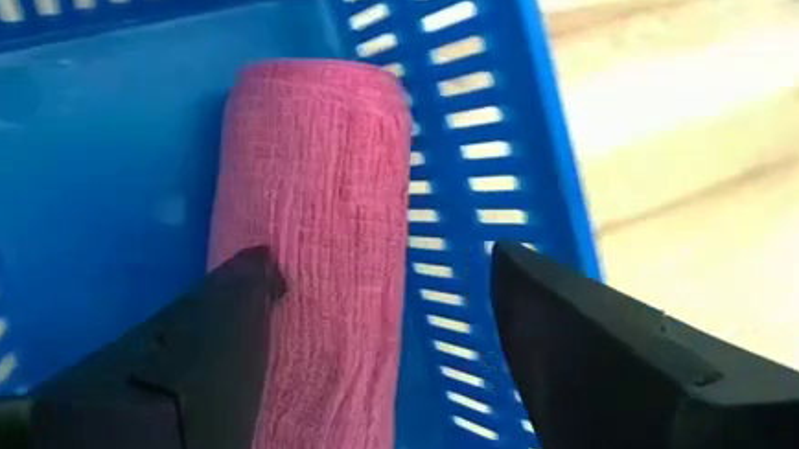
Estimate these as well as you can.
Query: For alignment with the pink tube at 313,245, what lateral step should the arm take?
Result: Around 13 millimetres left.
